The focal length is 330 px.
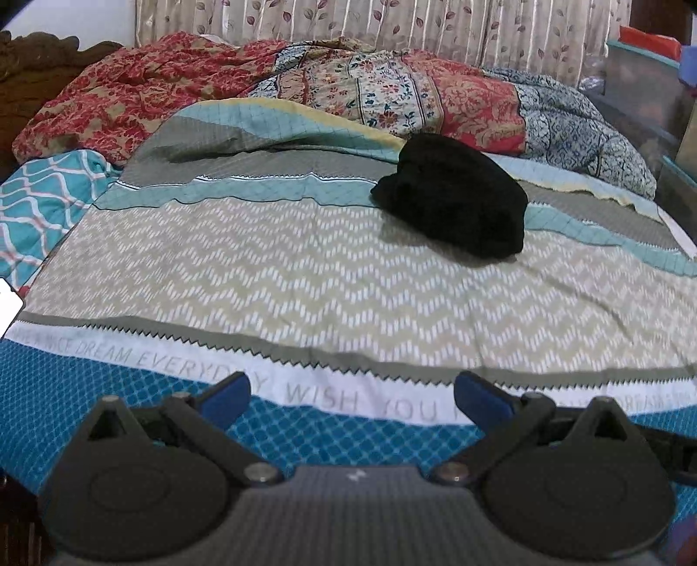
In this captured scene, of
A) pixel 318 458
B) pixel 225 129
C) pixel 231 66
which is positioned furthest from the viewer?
pixel 231 66

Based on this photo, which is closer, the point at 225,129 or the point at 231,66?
the point at 225,129

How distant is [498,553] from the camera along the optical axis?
36 mm

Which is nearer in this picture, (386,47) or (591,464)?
(591,464)

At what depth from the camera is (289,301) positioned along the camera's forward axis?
12.94 inches

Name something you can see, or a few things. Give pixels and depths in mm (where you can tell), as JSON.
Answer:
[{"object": "striped bedcover", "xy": [305, 279], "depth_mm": 354}, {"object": "teal patterned pillow", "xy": [39, 209]}, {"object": "black pants", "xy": [455, 201], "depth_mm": 360}]

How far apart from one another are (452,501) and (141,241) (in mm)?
505

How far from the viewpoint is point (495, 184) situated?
38.0 cm

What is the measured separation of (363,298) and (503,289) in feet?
0.567

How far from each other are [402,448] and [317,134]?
1.895 ft

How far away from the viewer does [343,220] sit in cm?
44.9

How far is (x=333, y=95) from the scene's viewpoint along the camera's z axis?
0.595 metres

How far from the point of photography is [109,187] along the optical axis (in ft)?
1.667

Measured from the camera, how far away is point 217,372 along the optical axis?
0.263m

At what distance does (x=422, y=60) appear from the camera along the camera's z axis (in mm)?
714

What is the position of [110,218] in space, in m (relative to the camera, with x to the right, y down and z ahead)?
(-0.451, -0.149, 0.457)

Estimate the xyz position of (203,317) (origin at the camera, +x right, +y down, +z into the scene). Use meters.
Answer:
(-0.155, 0.017, 0.305)

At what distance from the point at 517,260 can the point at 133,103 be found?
3.017 ft
